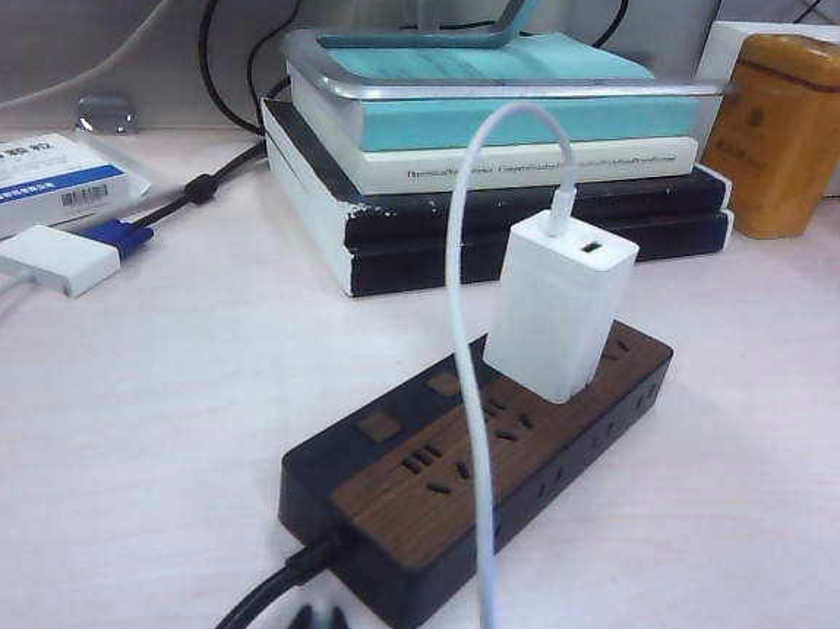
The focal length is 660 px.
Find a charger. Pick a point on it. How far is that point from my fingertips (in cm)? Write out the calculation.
Where the fingertips would meet: at (320, 614), depth: about 9.5 cm
Charger: at (564, 281), depth: about 25.3 cm
Ahead = object depth - fingertip depth = 25.3 - 9.5 = 15.8 cm
Right of the fingertips: about 7.7 cm
Down from the fingertips: about -6.3 cm
Straight-line distance = sqrt(ahead^2 + right^2 + down^2) = sqrt(15.8^2 + 7.7^2 + (-6.3)^2) = 18.7 cm
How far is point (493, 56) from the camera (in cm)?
50.6
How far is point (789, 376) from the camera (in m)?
0.369
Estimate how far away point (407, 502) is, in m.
0.230
